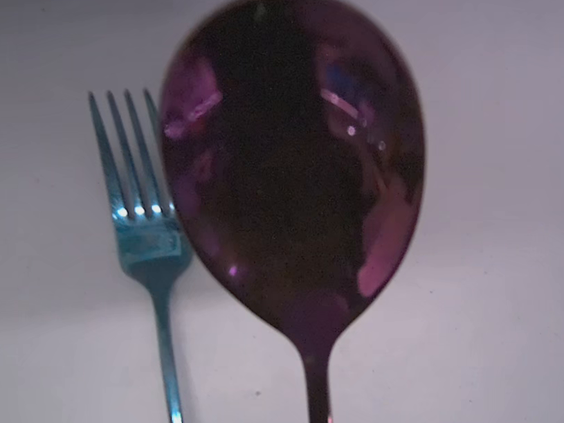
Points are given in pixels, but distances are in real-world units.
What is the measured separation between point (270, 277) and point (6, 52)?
0.11m

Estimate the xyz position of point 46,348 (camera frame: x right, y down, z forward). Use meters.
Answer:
(-0.076, 0.042, 0.151)

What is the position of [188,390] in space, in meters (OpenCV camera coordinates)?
(-0.032, 0.058, 0.159)

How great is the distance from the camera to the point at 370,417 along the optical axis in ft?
0.56

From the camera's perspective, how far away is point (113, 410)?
0.516 ft

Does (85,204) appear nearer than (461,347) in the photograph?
Yes

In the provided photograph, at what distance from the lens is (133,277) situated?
0.15 meters

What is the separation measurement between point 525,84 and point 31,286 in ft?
0.57

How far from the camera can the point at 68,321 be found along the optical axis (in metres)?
0.15

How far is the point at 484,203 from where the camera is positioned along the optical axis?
0.16 m

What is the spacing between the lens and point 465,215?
0.16 metres

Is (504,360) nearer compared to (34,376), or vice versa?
(34,376)

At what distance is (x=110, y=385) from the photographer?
156 mm

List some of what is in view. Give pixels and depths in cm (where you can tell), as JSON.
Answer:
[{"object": "dark purple metal spoon", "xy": [291, 158]}, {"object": "blue metal fork", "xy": [147, 245], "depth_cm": 14.6}]

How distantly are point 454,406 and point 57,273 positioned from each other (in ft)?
0.48

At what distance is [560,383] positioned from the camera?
17.8 centimetres

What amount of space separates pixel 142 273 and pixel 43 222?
0.03 meters
